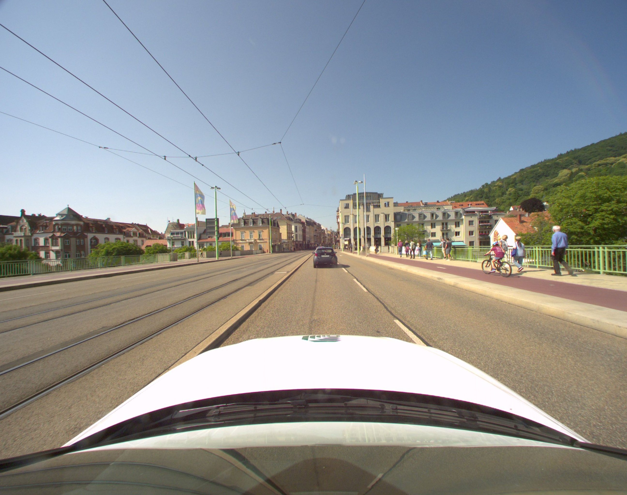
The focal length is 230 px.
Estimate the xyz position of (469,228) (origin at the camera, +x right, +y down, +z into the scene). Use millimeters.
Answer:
(40782, -4597, 62918)

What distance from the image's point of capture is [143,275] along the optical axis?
1589cm

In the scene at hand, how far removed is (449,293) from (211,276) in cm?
1094

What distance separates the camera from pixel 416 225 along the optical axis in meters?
60.9

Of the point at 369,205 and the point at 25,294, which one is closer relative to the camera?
the point at 25,294

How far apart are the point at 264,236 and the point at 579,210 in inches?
2478

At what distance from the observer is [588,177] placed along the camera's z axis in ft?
92.2

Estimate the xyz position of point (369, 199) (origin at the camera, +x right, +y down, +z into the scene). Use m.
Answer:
(15.23, -13.37, 68.50)

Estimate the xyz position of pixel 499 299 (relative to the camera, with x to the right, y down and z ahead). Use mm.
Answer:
(4941, 1437, 6375)

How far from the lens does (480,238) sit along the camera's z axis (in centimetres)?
6283

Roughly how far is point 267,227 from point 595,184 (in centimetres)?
6345

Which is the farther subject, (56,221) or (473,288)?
(56,221)

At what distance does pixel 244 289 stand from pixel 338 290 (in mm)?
3284

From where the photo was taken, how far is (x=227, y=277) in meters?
11.9

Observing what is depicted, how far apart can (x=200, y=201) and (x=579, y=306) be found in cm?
3239

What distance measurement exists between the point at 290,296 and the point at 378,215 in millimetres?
63291

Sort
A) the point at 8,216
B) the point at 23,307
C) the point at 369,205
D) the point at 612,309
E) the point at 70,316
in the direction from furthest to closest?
1. the point at 8,216
2. the point at 369,205
3. the point at 23,307
4. the point at 70,316
5. the point at 612,309

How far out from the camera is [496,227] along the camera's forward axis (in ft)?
181

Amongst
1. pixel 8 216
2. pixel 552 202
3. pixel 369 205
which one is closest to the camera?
pixel 552 202

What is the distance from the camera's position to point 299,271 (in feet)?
47.9

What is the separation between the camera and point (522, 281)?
7710 mm

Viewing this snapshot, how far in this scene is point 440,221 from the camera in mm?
64932
